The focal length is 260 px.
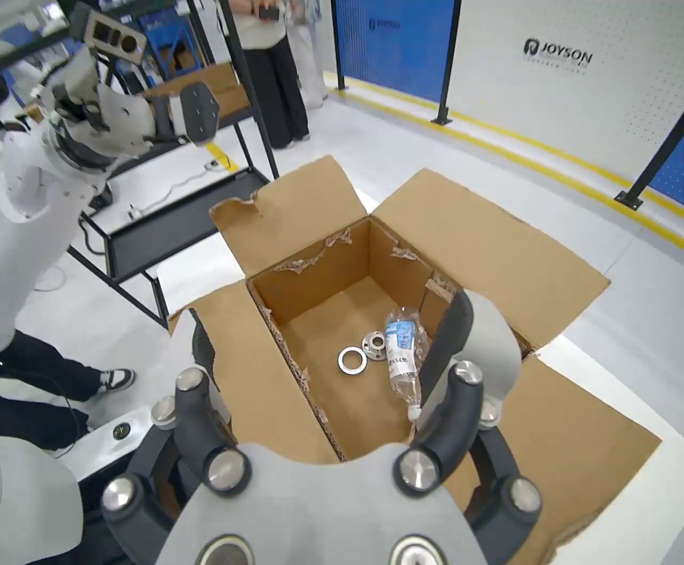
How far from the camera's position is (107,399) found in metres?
0.981

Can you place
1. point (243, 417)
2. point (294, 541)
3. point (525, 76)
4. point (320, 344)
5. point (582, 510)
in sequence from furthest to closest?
point (525, 76)
point (320, 344)
point (243, 417)
point (582, 510)
point (294, 541)

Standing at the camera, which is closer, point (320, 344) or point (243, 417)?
point (243, 417)

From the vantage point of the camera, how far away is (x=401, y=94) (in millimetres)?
2487

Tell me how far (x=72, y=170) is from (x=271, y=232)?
244 mm

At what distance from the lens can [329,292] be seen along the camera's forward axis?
0.517m

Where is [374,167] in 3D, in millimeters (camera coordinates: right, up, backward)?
(252, 841, -1954)

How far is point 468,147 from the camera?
200.7 cm

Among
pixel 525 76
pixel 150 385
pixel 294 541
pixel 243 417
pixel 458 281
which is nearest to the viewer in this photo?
pixel 294 541

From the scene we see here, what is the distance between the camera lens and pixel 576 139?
5.188 feet

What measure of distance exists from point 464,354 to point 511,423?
0.222 metres

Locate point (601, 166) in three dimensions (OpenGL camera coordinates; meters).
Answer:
(1.660, 0.722, -1.547)

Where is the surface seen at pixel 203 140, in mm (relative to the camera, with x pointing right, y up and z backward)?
(-151, 150, -274)

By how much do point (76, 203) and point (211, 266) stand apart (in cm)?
33.2

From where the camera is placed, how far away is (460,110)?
212.0 centimetres

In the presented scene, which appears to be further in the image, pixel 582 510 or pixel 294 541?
pixel 582 510

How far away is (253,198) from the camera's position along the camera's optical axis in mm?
413

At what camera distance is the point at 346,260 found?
19.48 inches

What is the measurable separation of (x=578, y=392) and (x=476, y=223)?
231mm

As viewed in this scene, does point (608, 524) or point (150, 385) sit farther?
point (150, 385)

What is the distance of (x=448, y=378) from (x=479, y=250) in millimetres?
324

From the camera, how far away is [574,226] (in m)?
1.393

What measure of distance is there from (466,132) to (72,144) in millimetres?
2457
